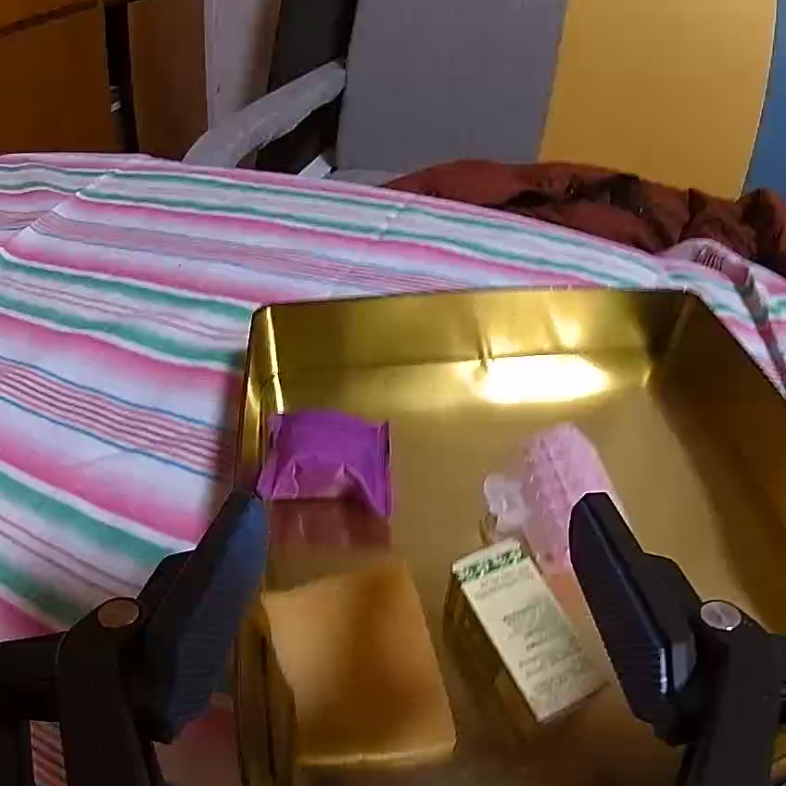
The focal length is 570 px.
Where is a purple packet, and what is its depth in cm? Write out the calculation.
Position in the image: (324, 453)
Edge pixels: (268, 451), (388, 469)
Apparent size = √((388 - 268)² + (469 - 451)²) = 121 px
Physical size ≈ 5.5 cm
Depth = focal length · physical size / apparent size = 570 · 5.5 / 121 = 25.9 cm
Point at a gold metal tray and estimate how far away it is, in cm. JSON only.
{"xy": [720, 478], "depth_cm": 28.6}
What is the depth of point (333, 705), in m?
0.159
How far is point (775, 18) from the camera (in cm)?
73.8
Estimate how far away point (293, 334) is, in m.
0.308
